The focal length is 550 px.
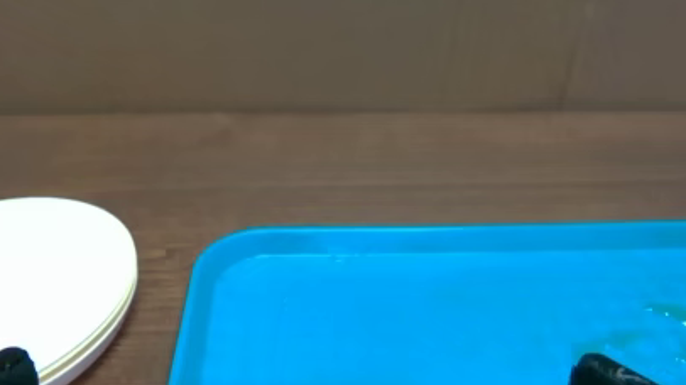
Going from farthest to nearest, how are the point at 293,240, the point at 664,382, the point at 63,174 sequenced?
1. the point at 63,174
2. the point at 293,240
3. the point at 664,382

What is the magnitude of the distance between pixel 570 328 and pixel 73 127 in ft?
1.618

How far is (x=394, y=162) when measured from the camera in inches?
20.37

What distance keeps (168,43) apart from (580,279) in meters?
0.450

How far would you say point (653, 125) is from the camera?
620mm

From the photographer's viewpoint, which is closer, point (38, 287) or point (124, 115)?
point (38, 287)

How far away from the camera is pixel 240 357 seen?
30.5cm

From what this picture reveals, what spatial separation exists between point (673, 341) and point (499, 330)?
0.100 m

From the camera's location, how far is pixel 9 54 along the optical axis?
56.0 cm

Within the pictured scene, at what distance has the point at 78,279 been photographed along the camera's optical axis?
33.4 cm

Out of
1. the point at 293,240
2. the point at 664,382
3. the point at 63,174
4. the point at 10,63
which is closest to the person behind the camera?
the point at 664,382

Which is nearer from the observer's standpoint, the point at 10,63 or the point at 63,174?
the point at 63,174

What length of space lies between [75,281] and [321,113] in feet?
1.123

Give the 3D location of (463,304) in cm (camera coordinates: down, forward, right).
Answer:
(7.1, 35.3, 7.5)

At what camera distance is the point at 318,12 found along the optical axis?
568 millimetres

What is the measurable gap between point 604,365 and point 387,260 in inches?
11.68

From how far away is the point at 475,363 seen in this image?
0.312 metres

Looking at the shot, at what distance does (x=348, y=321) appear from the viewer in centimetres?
33.4

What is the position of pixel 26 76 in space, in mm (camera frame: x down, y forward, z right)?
(-127, 574, -348)

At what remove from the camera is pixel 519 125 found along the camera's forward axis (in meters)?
0.602

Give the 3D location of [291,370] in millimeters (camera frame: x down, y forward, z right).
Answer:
(97, 299, -29)

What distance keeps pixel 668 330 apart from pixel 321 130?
350mm

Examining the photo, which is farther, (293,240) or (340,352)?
(293,240)
